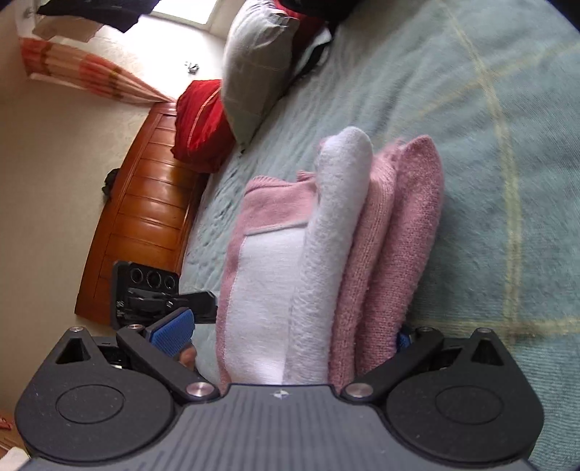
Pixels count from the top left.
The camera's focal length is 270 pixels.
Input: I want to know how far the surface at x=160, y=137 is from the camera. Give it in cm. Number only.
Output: 150.6
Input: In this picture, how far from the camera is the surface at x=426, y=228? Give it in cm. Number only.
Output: 9.7
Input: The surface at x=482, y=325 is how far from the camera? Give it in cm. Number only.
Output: 9.7
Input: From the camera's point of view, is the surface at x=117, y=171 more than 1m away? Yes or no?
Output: Yes
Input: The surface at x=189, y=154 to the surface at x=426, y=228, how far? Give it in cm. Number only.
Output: 125.9
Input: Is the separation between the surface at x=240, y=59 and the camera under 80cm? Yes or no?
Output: Yes
